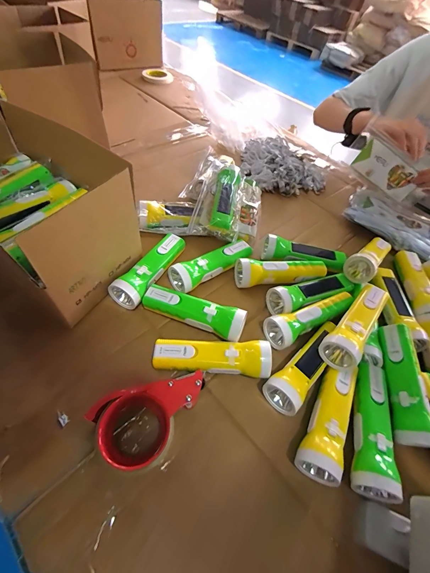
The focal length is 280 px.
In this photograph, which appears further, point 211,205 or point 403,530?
point 211,205

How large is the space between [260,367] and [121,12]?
134.6cm

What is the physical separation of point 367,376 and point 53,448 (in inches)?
17.34

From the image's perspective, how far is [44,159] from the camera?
1.520 feet

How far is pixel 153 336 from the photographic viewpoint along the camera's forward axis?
0.450m

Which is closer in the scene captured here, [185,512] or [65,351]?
[185,512]

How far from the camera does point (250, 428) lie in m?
0.378

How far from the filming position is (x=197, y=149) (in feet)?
2.544

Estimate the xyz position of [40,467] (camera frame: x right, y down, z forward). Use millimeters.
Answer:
(-206, 213, 325)

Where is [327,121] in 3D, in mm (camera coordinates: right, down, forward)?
(354, -517, 867)

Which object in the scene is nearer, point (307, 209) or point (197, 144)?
point (307, 209)

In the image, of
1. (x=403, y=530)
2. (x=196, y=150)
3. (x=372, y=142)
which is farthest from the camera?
(x=196, y=150)

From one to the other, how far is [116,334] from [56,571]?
26.9 centimetres

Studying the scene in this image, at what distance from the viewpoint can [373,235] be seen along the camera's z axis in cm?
63.9

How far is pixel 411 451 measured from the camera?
1.288 ft

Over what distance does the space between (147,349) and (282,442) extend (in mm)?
236

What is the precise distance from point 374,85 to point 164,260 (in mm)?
800

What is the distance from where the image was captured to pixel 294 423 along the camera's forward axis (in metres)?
0.390

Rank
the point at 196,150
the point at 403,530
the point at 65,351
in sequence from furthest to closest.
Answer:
the point at 196,150 > the point at 65,351 > the point at 403,530

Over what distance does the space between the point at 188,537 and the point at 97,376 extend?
9.08 inches

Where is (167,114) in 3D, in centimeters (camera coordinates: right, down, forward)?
(-15.9, -58.2, 93.7)

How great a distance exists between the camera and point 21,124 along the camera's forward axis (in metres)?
0.437

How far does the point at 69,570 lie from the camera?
28.0cm
